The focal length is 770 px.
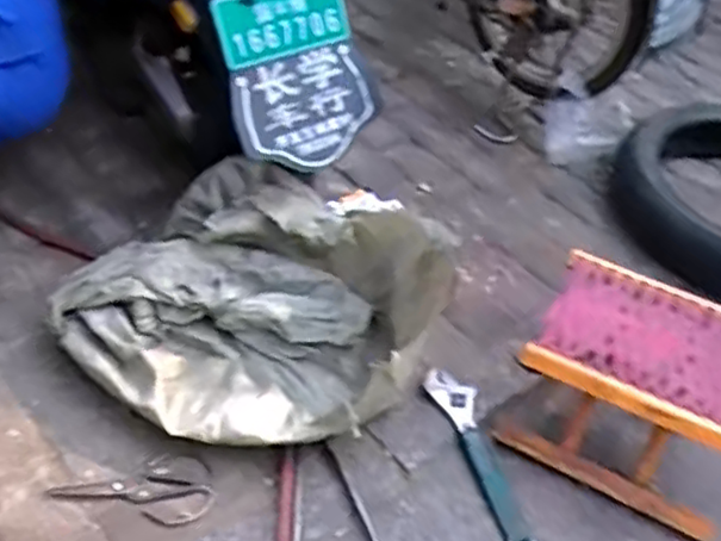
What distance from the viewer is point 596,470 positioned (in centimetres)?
106.4

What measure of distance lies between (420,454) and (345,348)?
177 millimetres

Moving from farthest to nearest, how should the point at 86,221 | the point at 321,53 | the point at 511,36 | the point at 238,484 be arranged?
the point at 511,36 → the point at 86,221 → the point at 321,53 → the point at 238,484

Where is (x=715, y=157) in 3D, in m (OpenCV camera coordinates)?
(0.787, -0.250, 1.737)

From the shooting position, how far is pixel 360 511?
0.990m

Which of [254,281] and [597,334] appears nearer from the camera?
[597,334]

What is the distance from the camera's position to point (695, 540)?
39.89 inches

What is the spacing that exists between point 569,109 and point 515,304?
0.532m

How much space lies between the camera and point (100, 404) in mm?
1085

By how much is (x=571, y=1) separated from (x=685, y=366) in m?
0.904

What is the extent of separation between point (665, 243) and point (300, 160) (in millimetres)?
738

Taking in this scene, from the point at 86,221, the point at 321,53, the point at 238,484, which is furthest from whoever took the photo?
the point at 86,221

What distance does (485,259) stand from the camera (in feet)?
4.562

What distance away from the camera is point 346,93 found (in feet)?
3.697

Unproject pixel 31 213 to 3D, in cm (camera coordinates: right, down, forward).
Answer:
(-55.3, -9.5, 128.2)

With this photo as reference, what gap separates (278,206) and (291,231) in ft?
0.269

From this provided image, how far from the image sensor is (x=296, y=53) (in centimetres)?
110.1

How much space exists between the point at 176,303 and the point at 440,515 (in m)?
0.459

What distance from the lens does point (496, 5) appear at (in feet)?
5.415

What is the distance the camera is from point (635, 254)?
1475 mm

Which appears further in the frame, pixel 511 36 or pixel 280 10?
pixel 511 36

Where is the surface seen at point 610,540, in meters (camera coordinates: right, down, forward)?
(0.319, 0.344, 1.007)

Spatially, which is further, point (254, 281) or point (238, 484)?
point (254, 281)
